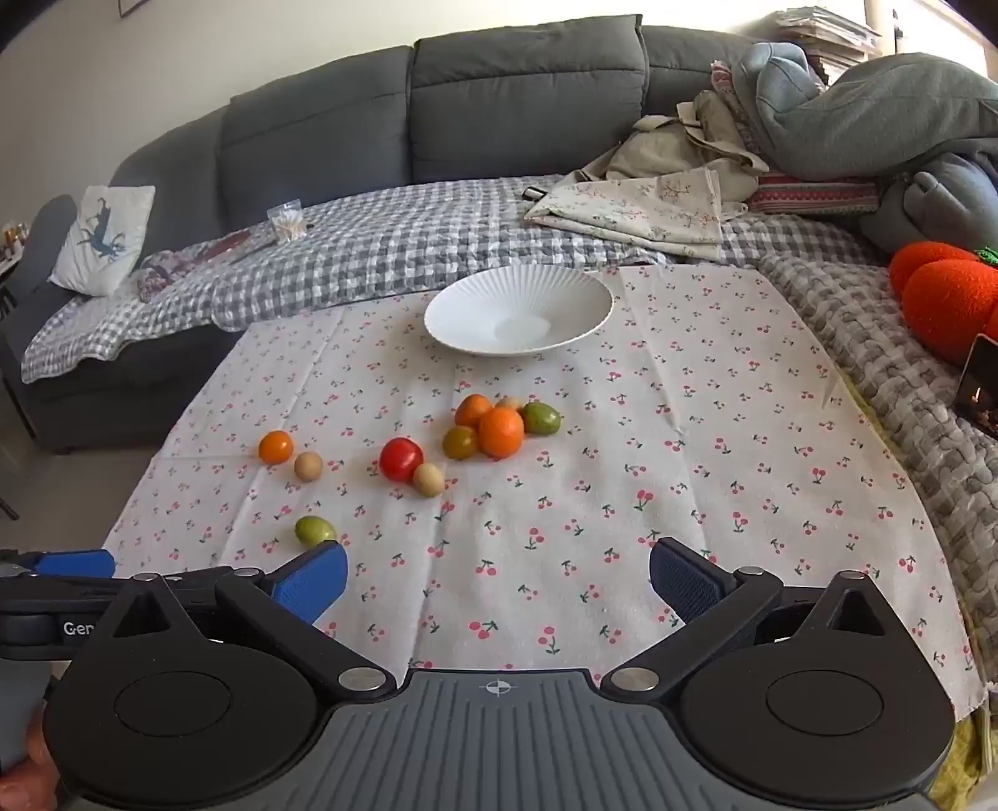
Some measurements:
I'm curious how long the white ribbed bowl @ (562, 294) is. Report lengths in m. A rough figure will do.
0.21m.

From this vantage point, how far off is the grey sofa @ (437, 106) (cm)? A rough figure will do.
93cm.

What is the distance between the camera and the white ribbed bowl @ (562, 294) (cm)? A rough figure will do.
55cm.

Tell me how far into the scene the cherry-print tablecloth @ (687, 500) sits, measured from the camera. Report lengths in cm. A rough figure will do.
33cm.

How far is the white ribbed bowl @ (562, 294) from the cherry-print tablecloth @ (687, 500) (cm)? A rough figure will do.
32cm.

